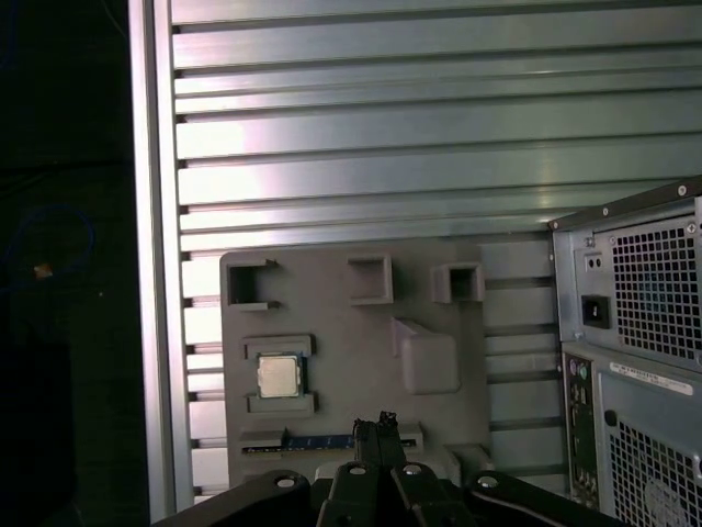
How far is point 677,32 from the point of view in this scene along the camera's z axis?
0.376 m

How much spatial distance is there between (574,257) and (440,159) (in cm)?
13.8

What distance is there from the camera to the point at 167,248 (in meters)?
0.371

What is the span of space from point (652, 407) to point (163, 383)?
1.176ft

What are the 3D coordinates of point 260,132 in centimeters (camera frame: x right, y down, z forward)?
(-7.9, -11.8, 37.4)

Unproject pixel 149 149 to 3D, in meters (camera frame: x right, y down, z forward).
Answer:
(-0.175, -0.103, 0.373)

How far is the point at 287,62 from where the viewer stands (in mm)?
376

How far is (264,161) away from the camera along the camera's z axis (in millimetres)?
374

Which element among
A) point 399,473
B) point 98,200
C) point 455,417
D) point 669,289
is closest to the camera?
point 399,473

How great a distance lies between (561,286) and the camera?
14.18 inches

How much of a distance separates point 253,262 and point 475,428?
22.7cm

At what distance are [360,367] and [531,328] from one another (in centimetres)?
15.0

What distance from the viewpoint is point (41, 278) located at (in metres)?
1.217

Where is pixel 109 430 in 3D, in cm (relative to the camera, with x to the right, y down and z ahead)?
(-67.7, 45.3, 120.0)

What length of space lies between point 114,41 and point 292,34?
3.829 ft

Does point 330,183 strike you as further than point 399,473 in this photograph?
Yes

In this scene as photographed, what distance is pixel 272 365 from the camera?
1.140 feet

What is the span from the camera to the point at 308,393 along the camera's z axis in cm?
35.2

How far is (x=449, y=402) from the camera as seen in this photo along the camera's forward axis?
0.361m

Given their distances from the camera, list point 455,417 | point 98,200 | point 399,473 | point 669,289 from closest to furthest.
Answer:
point 399,473, point 669,289, point 455,417, point 98,200

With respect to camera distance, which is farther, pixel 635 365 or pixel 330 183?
pixel 330 183

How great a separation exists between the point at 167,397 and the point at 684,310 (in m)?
0.381

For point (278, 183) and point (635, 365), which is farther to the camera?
point (278, 183)
